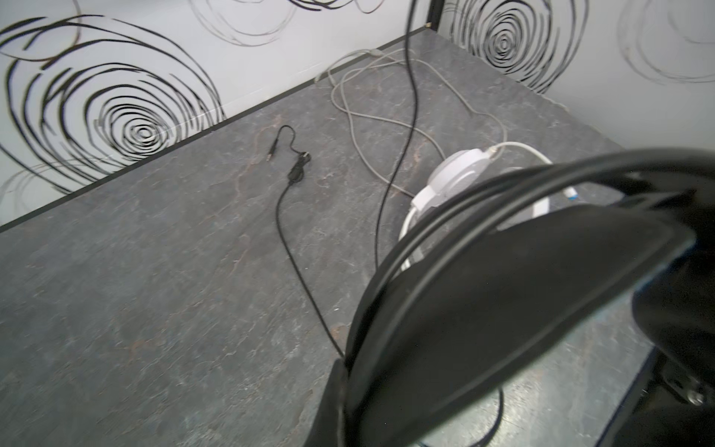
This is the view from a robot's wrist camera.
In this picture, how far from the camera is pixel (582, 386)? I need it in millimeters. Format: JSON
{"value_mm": 304}
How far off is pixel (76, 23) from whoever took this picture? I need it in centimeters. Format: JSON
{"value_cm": 34.0}
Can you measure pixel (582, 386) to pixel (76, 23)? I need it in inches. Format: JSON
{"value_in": 31.3}
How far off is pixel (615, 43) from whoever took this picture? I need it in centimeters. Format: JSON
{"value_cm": 46.8}
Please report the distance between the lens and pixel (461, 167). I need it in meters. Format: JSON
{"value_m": 0.343}
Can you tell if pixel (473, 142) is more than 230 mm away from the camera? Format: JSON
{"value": true}
